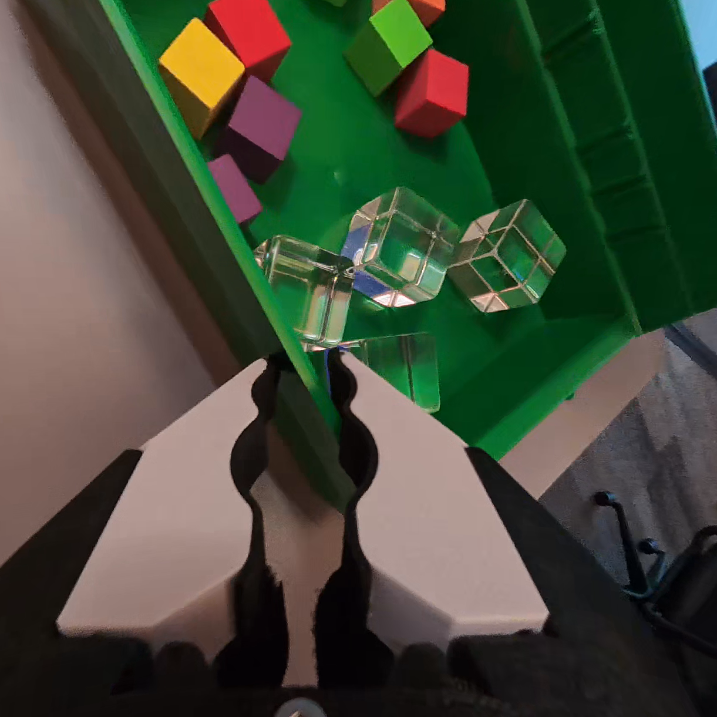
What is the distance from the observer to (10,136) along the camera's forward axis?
0.569 ft

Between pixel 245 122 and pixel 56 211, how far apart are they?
0.082 meters

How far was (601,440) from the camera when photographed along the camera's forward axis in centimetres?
204.3

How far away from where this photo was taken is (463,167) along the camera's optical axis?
286 millimetres

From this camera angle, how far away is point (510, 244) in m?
0.249

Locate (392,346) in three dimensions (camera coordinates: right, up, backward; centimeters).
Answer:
(1.4, 0.4, -21.9)

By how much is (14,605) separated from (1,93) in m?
0.196

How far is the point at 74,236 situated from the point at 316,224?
0.352 feet

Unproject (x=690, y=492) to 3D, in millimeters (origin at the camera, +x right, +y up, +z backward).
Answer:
(1550, -651, -2371)

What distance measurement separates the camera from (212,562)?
0.220 ft

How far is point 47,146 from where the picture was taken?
0.590 ft

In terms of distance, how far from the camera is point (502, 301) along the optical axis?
0.880ft

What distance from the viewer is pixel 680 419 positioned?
2.345m

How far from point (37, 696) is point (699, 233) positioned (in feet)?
0.952

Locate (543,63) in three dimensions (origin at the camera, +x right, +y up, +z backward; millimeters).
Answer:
(86, 140, -252)

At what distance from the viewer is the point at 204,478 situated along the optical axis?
0.272 ft
